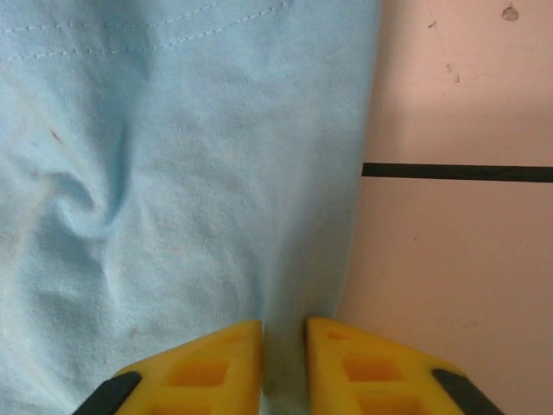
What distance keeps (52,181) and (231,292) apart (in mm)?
76

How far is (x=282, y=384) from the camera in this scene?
0.091 metres

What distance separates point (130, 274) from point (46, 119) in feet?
0.175

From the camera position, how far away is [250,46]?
0.101 metres

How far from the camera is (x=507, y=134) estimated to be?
0.087 meters

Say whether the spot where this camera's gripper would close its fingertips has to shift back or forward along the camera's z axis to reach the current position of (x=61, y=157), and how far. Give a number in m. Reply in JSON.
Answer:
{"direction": "forward", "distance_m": 0.023}

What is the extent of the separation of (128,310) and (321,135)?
8.1cm

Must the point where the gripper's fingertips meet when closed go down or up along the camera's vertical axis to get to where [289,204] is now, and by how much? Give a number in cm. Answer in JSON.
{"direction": "up", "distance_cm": 3.6}

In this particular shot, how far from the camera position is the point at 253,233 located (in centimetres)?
10.1

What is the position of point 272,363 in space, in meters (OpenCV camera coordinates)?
(-0.001, 0.040, 0.090)

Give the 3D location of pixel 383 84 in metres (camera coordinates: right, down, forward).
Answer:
(0.031, -0.036, 0.098)

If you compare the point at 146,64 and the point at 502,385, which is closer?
the point at 502,385

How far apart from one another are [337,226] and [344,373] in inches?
1.55

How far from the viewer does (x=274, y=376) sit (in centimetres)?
9.1

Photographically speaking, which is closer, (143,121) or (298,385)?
(298,385)

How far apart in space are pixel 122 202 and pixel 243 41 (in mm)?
64

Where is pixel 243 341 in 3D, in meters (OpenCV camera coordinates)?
(-0.007, 0.029, 0.076)

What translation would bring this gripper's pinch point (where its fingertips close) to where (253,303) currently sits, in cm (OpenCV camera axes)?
(-0.9, -0.7, 0.7)

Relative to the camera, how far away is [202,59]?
10.6 centimetres

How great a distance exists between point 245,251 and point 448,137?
0.065 metres

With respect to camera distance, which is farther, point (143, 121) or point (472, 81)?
point (143, 121)

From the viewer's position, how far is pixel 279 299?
0.093 meters

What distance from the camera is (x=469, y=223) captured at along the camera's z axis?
8.9cm

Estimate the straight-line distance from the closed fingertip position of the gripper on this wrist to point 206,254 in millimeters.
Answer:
34

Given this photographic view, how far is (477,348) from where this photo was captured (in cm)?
8.8
